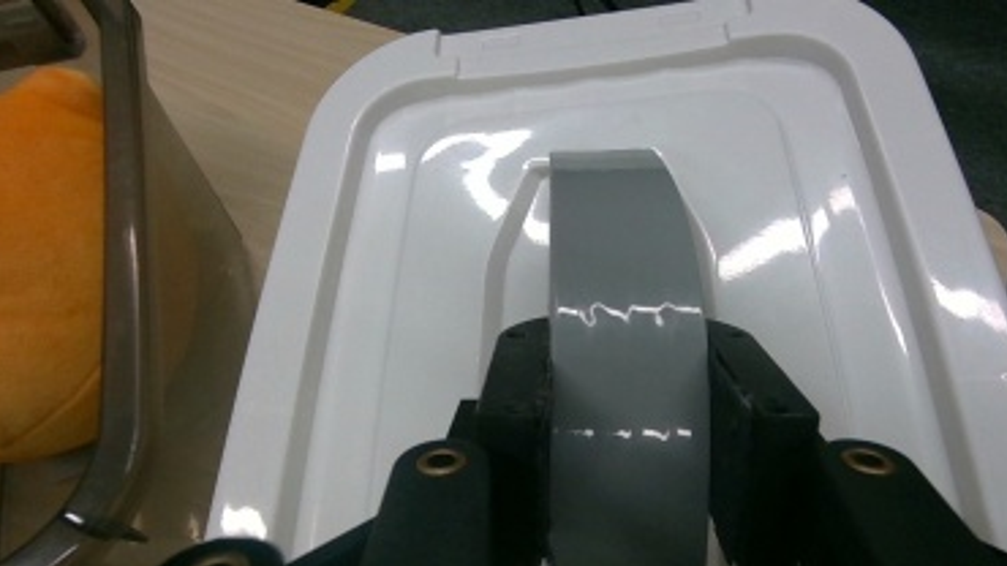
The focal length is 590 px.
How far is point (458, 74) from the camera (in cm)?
17.9
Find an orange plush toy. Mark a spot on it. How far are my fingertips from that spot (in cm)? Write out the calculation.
Where the fingertips would meet: pixel (614, 361), depth ≈ 11.2 cm
Orange plush toy: pixel (50, 112), depth ≈ 21.7 cm
Ahead = object depth − fingertip depth = 21.7 − 11.2 = 10.5 cm
Right of the fingertips ≈ -20.0 cm
Down from the fingertips ≈ -8.5 cm
Straight-line distance = √(ahead² + right² + down²) = √(10.5² + (-20.0)² + (-8.5)²) = 24.1 cm
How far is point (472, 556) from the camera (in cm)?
5.4
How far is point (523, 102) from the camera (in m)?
0.177
